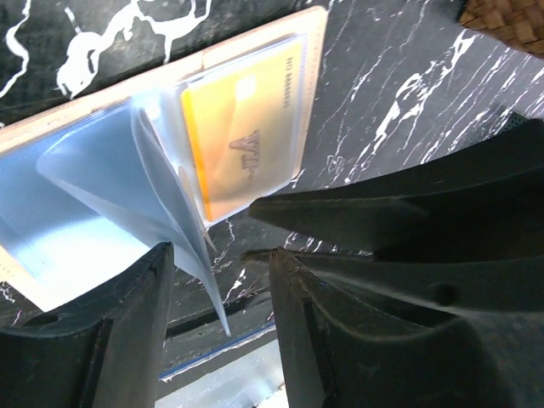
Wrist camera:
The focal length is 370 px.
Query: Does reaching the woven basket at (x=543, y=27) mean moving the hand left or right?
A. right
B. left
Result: A
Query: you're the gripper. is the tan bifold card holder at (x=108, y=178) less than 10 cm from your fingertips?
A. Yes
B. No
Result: A
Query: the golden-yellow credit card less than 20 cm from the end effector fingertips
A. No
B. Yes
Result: B
